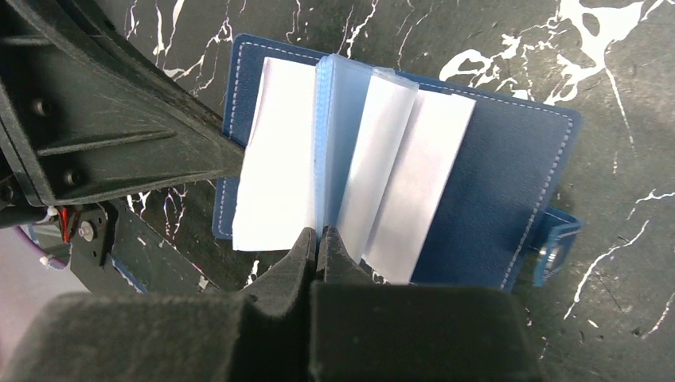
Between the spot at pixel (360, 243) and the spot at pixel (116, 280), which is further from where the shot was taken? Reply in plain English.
The spot at pixel (116, 280) lies farther out.
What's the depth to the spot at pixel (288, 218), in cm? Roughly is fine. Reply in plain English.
Its depth is about 16 centimeters.
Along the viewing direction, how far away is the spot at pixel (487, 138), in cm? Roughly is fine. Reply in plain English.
Close to 14 centimeters.
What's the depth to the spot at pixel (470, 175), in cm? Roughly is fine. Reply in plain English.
About 14 centimeters from the camera.
